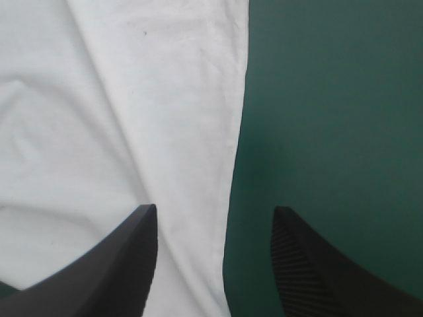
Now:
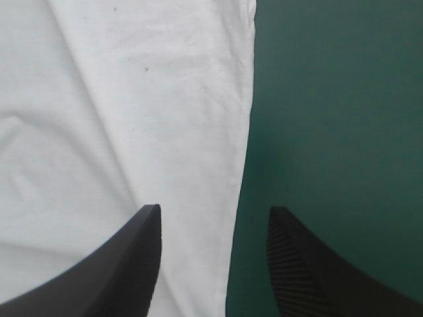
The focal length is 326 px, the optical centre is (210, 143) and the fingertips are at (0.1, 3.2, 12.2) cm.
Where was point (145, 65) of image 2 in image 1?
[144, 29]
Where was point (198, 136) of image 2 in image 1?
[195, 99]
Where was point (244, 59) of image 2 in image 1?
[239, 21]
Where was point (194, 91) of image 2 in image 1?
[191, 54]
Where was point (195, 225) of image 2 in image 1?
[193, 187]
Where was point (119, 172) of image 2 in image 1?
[119, 134]
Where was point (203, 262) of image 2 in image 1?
[201, 223]
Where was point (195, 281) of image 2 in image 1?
[194, 241]
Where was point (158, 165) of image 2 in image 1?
[157, 127]
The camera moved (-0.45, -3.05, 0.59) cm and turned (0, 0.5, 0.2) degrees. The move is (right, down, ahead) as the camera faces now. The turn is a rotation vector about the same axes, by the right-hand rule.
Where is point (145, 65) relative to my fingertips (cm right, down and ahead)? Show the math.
Match in image 1: (144, 29)
Lens distortion: small
With the camera's turn undone = (144, 29) rotated by (0, -0.5, -0.2) degrees = (141, 29)
Disparity in y = 29 - 65 = -36 px
Pixels from centre = 29 - 143 = -114 px
Depth = (focal length × move down - pixels from centre × move ahead) / disparity = (326 × (-3.05) - (-114) × 0.59) / (-36) = (-994.3 - (-67.26)) / (-36) = -927.04 / (-36) = 25.8 cm
Right of the camera = (x - centre x) × depth / focal length = (145 - 210) × 25.8 / 326 = -5.1 cm
Down from the camera = (y - centre y) × depth / focal length = (65 - 143) × 25.8 / 326 = -6.2 cm
Offset = (right, down, depth) - fingertips = (-5.1, -6.2, 25.8) - (0.1, 3.2, 12.2) = (-5.2, -9.4, 13.6) cm
Between the fingers? no
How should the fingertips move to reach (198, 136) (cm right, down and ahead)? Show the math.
Match in image 1: (195, 99)
Lens distortion: small
With the camera's turn undone = (195, 99) rotated by (0, -0.5, -0.2) degrees = (192, 99)
Disparity in y = 99 - 136 = -37 px
Pixels from centre = 99 - 143 = -44 px
Depth = (focal length × move down - pixels from centre × move ahead) / disparity = (326 × (-3.05) - (-44) × 0.59) / (-37) = (-994.3 - (-25.96)) / (-37) = -968.34 / (-37) = 26.2 cm
Right of the camera = (x - centre x) × depth / focal length = (198 - 210) × 26.2 / 326 = -1.0 cm
Down from the camera = (y - centre y) × depth / focal length = (136 - 143) × 26.2 / 326 = -0.6 cm
Offset = (right, down, depth) - fingertips = (-1.0, -0.6, 26.2) - (0.1, 3.2, 12.2) = (-1.1, -3.8, 14.0) cm
Between the fingers? no
